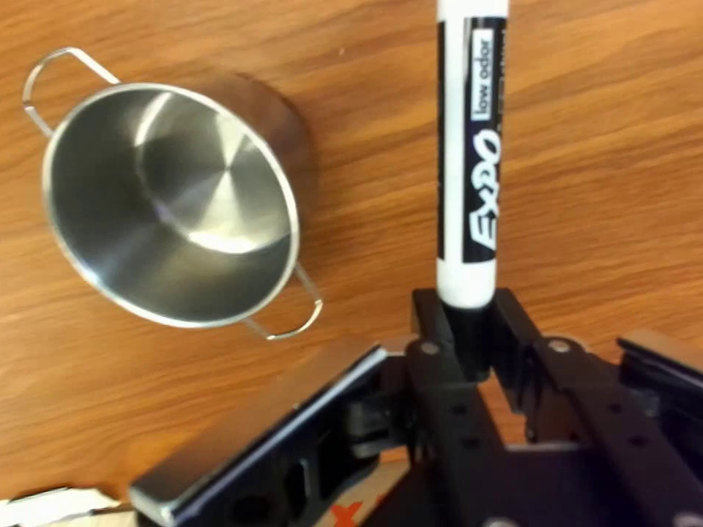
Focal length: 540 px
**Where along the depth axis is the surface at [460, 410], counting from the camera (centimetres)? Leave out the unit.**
9.6

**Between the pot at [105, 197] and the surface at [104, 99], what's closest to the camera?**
surface at [104, 99]

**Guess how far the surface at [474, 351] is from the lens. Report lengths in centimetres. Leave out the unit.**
15.7

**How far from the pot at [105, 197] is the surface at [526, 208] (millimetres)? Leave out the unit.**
190

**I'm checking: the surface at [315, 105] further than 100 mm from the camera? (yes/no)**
yes

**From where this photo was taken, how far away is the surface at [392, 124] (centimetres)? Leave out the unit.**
24.5

